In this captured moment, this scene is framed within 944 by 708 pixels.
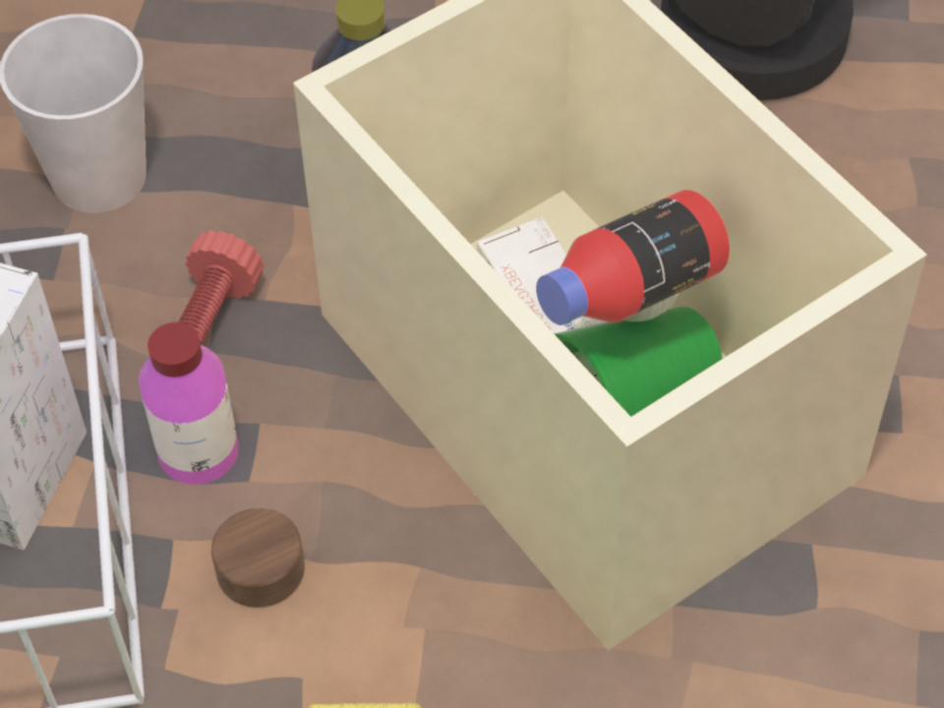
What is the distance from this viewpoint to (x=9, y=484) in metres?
1.168

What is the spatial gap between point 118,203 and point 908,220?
0.530 metres

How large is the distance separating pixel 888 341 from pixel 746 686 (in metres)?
0.215

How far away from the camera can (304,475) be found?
124.3 cm

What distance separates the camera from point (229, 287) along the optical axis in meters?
1.301

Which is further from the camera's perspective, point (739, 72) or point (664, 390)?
point (739, 72)

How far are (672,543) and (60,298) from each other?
17.90 inches

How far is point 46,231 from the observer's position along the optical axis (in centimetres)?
135.6

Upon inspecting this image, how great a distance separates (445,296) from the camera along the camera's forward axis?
1.101m

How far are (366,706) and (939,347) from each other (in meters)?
0.445

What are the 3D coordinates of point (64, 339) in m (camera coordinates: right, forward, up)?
(-0.263, 1.305, 0.009)

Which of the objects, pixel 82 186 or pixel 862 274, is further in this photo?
pixel 82 186

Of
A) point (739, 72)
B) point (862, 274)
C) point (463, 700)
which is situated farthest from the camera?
point (739, 72)

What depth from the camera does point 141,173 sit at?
1.364 m

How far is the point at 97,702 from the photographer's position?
1.150 meters

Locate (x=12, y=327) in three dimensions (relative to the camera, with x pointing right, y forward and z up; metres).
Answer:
(-0.254, 1.116, 0.014)

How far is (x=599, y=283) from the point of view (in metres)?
1.117
